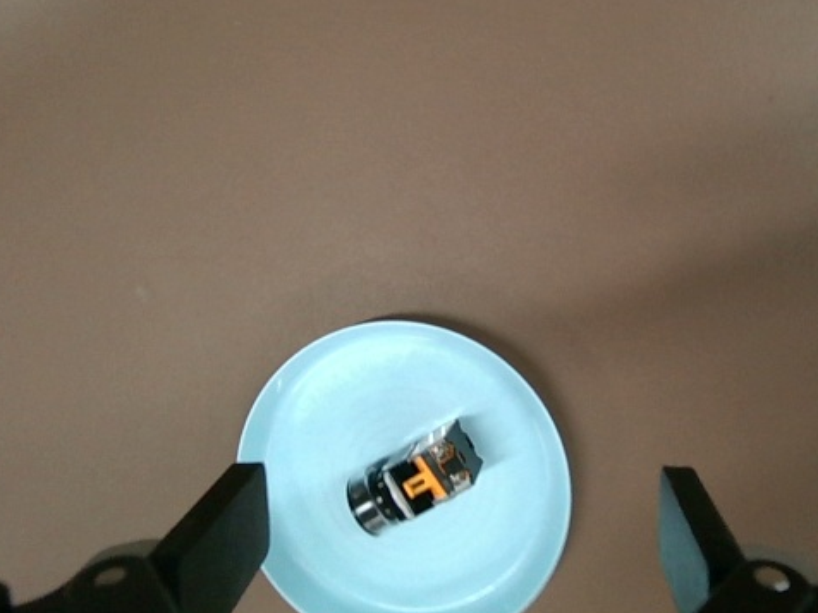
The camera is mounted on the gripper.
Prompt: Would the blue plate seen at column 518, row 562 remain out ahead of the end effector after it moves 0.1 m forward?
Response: yes

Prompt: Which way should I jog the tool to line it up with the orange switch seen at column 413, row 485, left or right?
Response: left

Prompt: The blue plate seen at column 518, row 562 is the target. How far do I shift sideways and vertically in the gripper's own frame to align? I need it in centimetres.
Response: right by 1.7, down by 12.7

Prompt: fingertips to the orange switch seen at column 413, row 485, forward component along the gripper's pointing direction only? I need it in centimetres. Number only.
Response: 17.1

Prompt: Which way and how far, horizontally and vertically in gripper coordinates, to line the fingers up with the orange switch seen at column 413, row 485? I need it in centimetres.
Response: left by 3.7, down by 7.3

